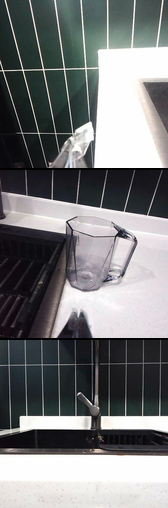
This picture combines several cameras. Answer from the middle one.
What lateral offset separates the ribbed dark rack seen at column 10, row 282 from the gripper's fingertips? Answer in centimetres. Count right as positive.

-17.0

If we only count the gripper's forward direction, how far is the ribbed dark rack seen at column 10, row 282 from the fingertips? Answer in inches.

7.5

